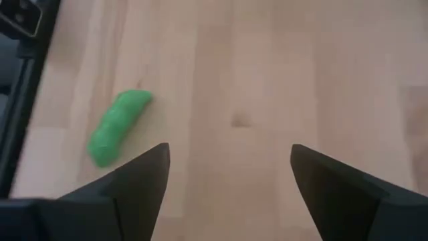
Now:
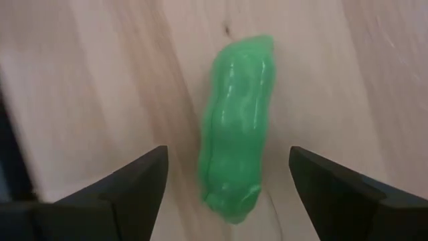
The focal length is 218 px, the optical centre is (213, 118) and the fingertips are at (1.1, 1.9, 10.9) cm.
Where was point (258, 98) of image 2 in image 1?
[126, 113]
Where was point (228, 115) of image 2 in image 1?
[110, 117]
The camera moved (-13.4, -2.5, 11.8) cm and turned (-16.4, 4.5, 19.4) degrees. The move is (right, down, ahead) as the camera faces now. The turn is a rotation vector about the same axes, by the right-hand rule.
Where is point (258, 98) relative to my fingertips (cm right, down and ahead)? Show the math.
Match in image 1: (126, 113)
Lens distortion: small
Without the rotation = (126, 113) rotated by (16.4, -4.5, -19.4) degrees = (95, 83)
Parallax in x = 95 - 258 = -163 px
Pixels from centre = 95 - 213 = -118 px
Depth = (focal length * move right - pixels from centre * move ahead) / parallax = (218 * (-13.4) - (-118) * 11.8) / (-163) = (-2921.2 - (-1392.4)) / (-163) = -1528.8 / (-163) = 9.4 cm
Right of the camera = (x - centre x) * depth / focal length = (258 - 213) * 9.4 / 218 = 1.9 cm
Down from the camera = (y - centre y) * depth / focal length = (98 - 118) * 9.4 / 218 = -0.9 cm
Offset = (right, down, depth) - fingertips = (1.9, -0.9, 9.4) - (1.1, 1.9, 10.9) = (0.8, -2.8, -1.5) cm
If I closed now, would that point be between the fingertips? no
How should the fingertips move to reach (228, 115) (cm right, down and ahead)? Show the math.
Match in image 1: (110, 117)
Lens distortion: small
Without the rotation = (110, 117) rotated by (16.4, -4.5, -19.4) degrees = (81, 93)
Parallax in x = 81 - 228 = -147 px
Pixels from centre = 81 - 213 = -132 px
Depth = (focal length * move right - pixels from centre * move ahead) / parallax = (218 * (-13.4) - (-132) * 11.8) / (-147) = (-2921.2 - (-1557.6)) / (-147) = -1363.6 / (-147) = 9.3 cm
Right of the camera = (x - centre x) * depth / focal length = (228 - 213) * 9.3 / 218 = 0.6 cm
Down from the camera = (y - centre y) * depth / focal length = (115 - 118) * 9.3 / 218 = -0.1 cm
Offset = (right, down, depth) - fingertips = (0.6, -0.1, 9.3) - (1.1, 1.9, 10.9) = (-0.5, -2.0, -1.6) cm
If I closed now, would that point be between the fingertips? no
